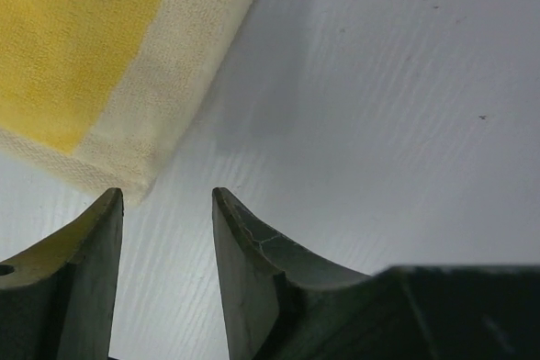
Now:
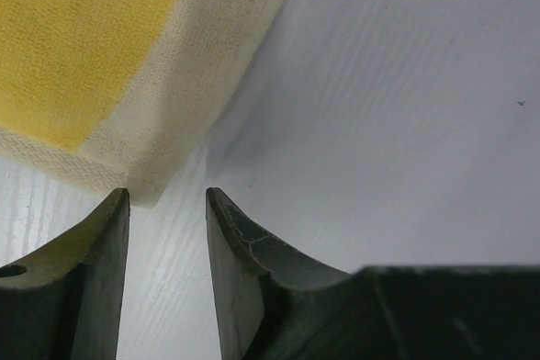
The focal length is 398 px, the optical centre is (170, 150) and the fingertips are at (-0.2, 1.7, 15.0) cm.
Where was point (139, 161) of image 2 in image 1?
[125, 164]
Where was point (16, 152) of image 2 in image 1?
[22, 153]
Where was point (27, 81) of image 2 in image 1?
[27, 92]
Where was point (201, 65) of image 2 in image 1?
[172, 79]
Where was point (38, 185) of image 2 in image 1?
[49, 186]
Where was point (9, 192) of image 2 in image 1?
[26, 193]
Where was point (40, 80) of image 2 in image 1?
[38, 91]
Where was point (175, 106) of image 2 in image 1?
[153, 114]
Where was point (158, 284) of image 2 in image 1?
[169, 285]
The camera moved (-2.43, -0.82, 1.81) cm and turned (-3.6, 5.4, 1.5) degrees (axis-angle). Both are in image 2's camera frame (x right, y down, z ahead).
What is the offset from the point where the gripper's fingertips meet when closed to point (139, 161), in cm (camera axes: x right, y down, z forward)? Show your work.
Same point in image 1: (125, 164)
Lens distortion: small
Without the rotation = (125, 164) rotated by (3.6, -5.4, -1.5) degrees = (87, 141)
Disparity in x = 87 - 139 = -52 px
Pixels from centre = 87 - 170 = -83 px
Depth = (focal length * move right - pixels from centre * move ahead) / disparity = (398 * (-2.43) - (-83) * 1.81) / (-52) = (-967.14 - (-150.23)) / (-52) = -816.91 / (-52) = 15.7 cm
Right of the camera = (x - centre x) * depth / focal length = (139 - 170) * 15.7 / 398 = -1.2 cm
Down from the camera = (y - centre y) * depth / focal length = (161 - 150) * 15.7 / 398 = 0.4 cm
Offset = (right, down, depth) - fingertips = (-1.2, 0.4, 15.7) - (-0.2, 1.7, 15.0) = (-1.0, -1.3, 0.7) cm
Between the fingers? maybe
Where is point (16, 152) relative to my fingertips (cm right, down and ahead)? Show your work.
Same point in image 1: (22, 153)
Lens distortion: small
Without the rotation = (22, 153) rotated by (3.6, -5.4, -1.5) degrees = (-23, 132)
Disparity in x = -23 - 16 = -39 px
Pixels from centre = -23 - 170 = -193 px
Depth = (focal length * move right - pixels from centre * move ahead) / disparity = (398 * (-2.43) - (-193) * 1.81) / (-39) = (-967.14 - (-349.33)) / (-39) = -617.81 / (-39) = 15.8 cm
Right of the camera = (x - centre x) * depth / focal length = (16 - 170) * 15.8 / 398 = -6.1 cm
Down from the camera = (y - centre y) * depth / focal length = (152 - 150) * 15.8 / 398 = 0.1 cm
Offset = (right, down, depth) - fingertips = (-6.1, 0.1, 15.8) - (-0.2, 1.7, 15.0) = (-5.9, -1.6, 0.8) cm
Between the fingers? no
